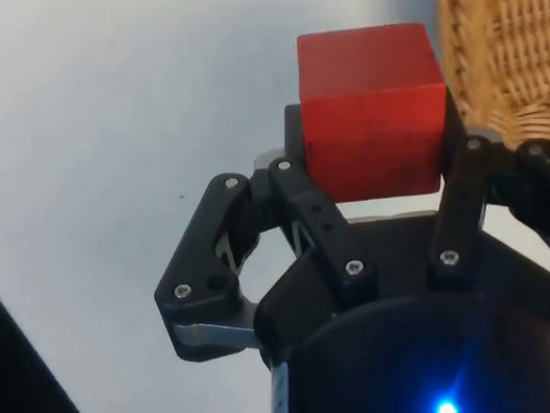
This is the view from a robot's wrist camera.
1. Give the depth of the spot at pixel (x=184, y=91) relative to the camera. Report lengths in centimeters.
Estimated at 39.4 centimeters.
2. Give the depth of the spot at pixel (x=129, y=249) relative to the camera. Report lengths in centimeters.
Estimated at 48.5 centimeters.
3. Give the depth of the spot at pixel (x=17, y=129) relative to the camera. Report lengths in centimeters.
Estimated at 41.9 centimeters.
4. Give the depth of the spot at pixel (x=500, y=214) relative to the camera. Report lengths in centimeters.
Estimated at 44.6 centimeters.
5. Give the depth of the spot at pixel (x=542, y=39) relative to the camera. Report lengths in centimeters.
Estimated at 35.3 centimeters.
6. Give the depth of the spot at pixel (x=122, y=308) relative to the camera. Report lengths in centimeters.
Estimated at 53.0 centimeters.
